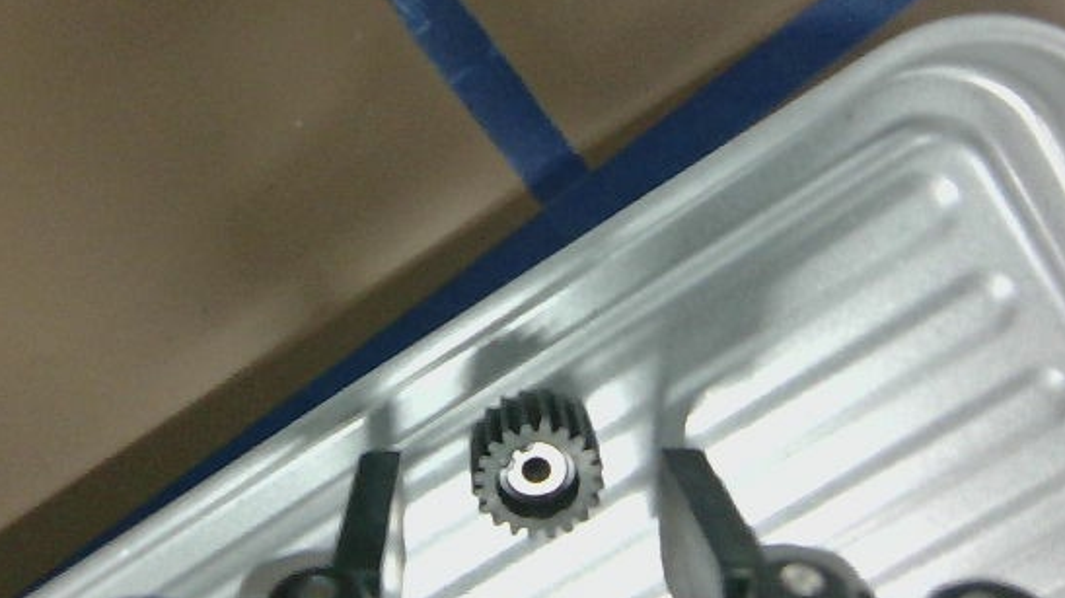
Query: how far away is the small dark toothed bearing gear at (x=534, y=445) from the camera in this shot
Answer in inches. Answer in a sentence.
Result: The small dark toothed bearing gear at (x=534, y=445) appears at a camera distance of 5.7in.
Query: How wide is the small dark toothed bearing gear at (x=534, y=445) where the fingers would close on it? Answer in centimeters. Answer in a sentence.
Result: The small dark toothed bearing gear at (x=534, y=445) is roughly 2.0cm across.
